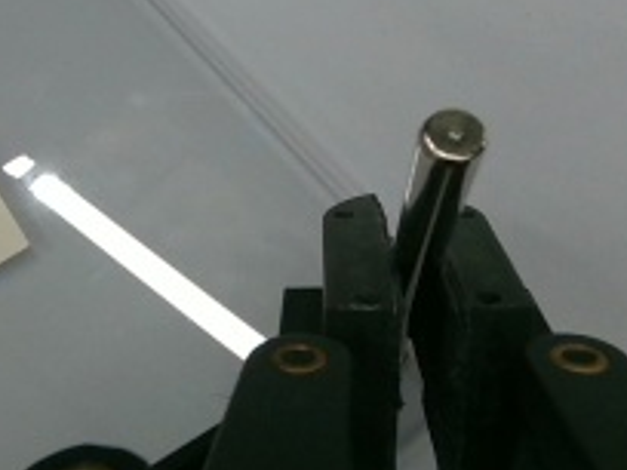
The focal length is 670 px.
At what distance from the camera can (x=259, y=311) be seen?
0.123 meters

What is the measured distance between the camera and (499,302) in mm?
76

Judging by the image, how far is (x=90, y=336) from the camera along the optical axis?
12.1cm

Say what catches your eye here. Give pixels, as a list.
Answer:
- clear sheet [152, 348]
- upright metal pin [441, 179]

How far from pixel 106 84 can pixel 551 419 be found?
11.8 cm

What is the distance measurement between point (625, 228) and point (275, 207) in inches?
2.74

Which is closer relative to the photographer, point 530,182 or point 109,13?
point 530,182

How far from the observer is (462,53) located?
0.150 m

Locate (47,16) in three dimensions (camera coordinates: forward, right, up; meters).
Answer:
(0.155, -0.061, 0.051)

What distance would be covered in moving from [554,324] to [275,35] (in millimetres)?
87

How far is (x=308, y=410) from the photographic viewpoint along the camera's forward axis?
6.4 cm

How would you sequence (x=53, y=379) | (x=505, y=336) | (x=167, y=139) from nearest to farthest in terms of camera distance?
(x=505, y=336) → (x=53, y=379) → (x=167, y=139)

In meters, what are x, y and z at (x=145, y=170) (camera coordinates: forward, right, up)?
(0.136, -0.034, 0.013)

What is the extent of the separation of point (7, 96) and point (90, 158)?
0.025m

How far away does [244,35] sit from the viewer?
15.2 centimetres

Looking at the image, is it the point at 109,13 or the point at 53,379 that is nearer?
the point at 53,379

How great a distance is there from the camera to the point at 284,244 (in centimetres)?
12.9

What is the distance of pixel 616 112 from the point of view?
0.468 ft
